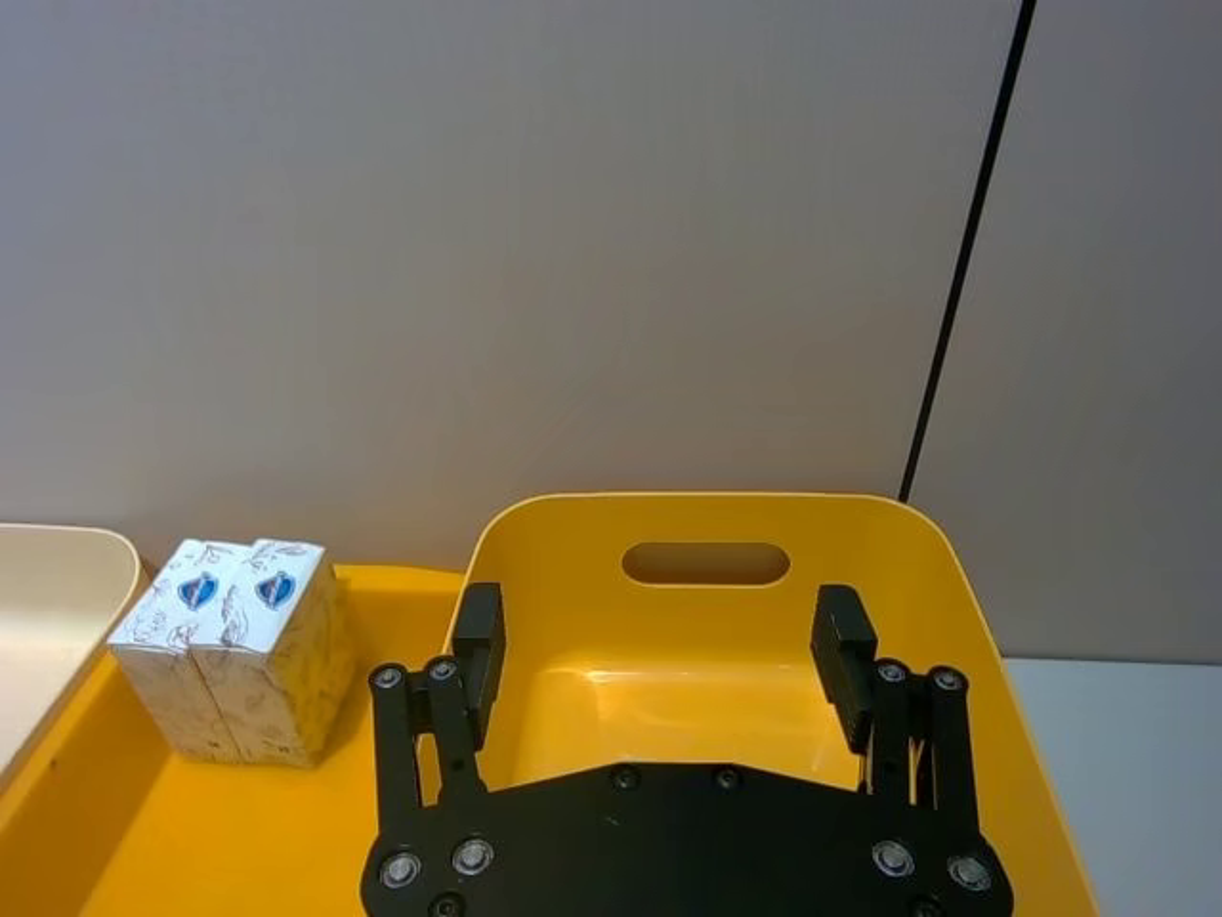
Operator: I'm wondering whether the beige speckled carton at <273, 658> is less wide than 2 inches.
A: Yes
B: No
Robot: B
